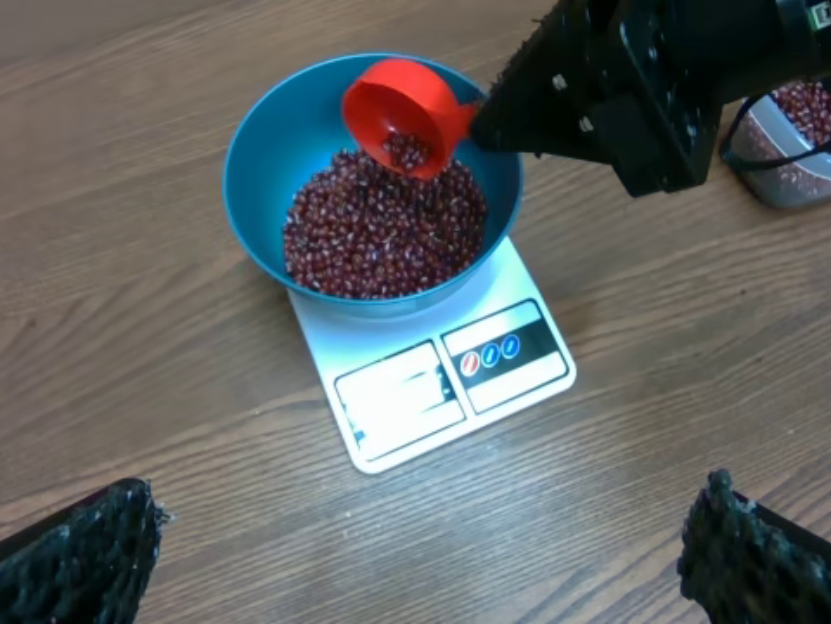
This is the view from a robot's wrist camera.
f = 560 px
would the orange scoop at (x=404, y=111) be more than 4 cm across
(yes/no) yes
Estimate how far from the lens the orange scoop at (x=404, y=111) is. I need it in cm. 28.5 cm
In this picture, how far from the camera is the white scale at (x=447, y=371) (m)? 0.356 m
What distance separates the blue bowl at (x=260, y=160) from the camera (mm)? 341 mm
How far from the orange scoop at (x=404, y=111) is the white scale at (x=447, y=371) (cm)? 15.8 cm
